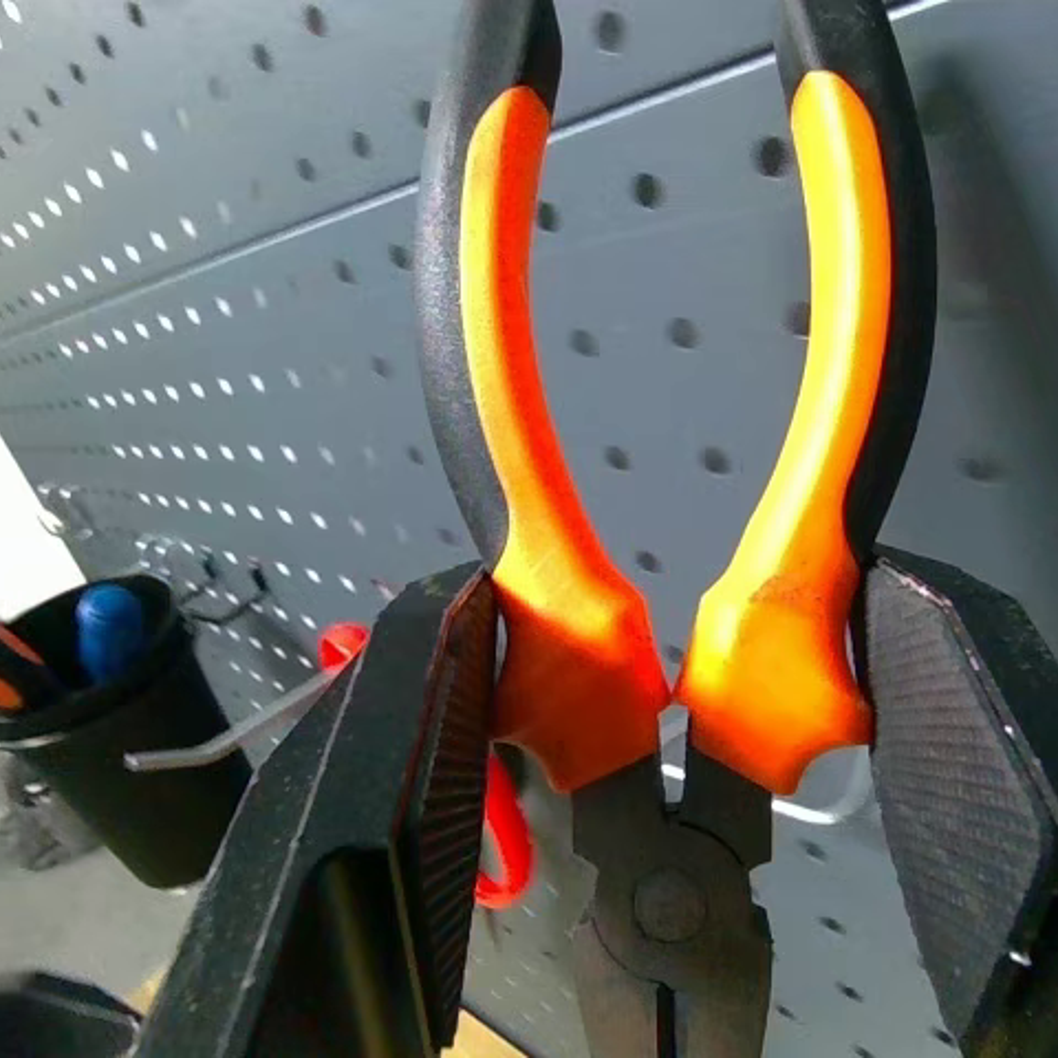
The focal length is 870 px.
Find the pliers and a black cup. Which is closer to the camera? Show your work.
Pliers: pixel (671, 926), depth ≈ 9.1 cm
Black cup: pixel (146, 706), depth ≈ 31.9 cm
Comparison: 9.1 < 31.9
Answer: pliers
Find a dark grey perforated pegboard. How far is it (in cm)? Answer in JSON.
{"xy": [155, 241], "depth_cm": 27.0}
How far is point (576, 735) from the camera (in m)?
0.090
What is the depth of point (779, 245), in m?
0.131
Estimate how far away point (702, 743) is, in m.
0.089
